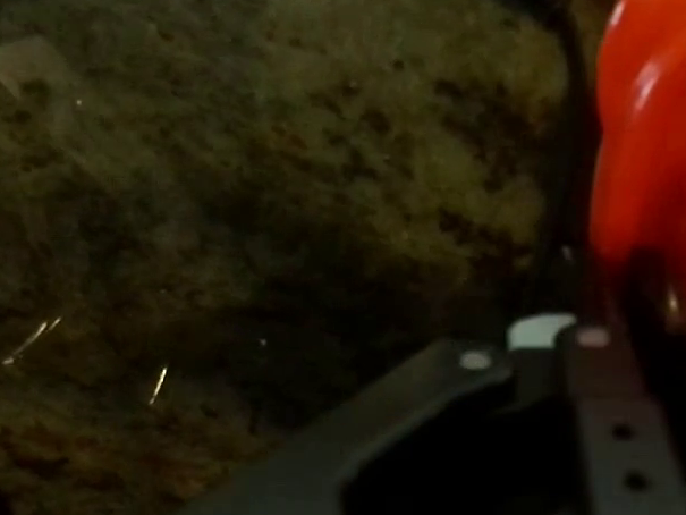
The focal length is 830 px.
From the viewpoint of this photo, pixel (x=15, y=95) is 24 centimeters away.
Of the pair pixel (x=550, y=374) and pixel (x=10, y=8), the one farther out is pixel (x=10, y=8).
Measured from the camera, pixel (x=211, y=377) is 27 centimeters away.
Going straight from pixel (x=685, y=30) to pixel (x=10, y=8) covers 18 centimeters.
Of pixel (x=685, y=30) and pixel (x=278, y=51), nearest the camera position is pixel (x=685, y=30).
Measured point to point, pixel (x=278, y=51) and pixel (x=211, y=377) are 10 centimeters apart.
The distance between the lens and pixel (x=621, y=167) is 14 centimeters.
